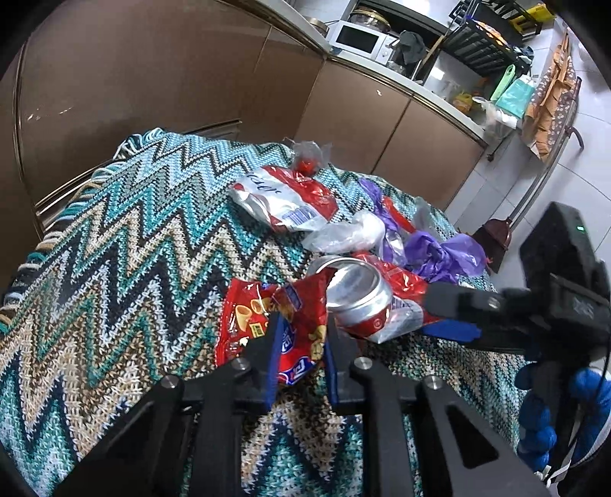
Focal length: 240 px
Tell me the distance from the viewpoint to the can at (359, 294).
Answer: 13.7 cm.
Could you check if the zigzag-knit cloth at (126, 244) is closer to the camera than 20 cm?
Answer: Yes.
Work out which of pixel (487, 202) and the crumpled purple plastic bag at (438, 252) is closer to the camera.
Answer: The crumpled purple plastic bag at (438, 252).
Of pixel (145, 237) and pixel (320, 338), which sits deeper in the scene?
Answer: Pixel (145, 237).
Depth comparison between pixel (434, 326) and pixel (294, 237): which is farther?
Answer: Pixel (294, 237).
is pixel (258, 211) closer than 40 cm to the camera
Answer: Yes.
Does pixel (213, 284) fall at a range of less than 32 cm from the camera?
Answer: Yes.
